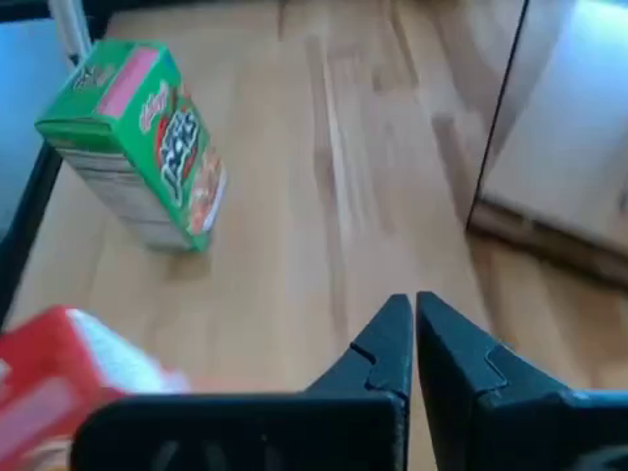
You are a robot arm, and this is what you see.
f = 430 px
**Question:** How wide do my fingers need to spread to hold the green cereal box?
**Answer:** About 0.080 metres.

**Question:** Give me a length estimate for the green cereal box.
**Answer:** About 0.123 metres.

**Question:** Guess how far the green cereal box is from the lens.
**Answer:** About 0.210 metres.

